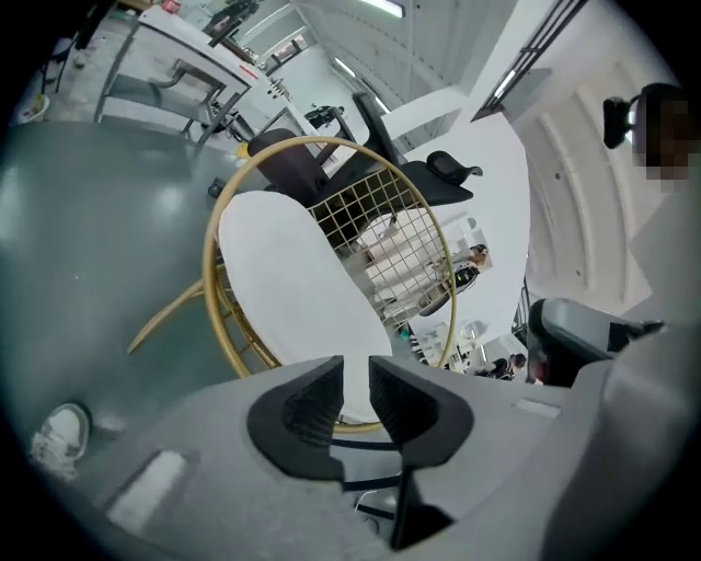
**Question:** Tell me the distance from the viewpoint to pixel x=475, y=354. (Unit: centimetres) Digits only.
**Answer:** 268.6

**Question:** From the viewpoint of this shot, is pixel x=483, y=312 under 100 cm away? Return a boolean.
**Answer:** false

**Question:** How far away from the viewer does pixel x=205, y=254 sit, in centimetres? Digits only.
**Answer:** 12.3

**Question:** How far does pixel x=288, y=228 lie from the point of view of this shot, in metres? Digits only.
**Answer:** 0.235

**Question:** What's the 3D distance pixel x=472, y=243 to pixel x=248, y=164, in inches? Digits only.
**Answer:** 115.5

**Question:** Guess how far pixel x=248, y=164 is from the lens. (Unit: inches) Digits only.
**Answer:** 6.2

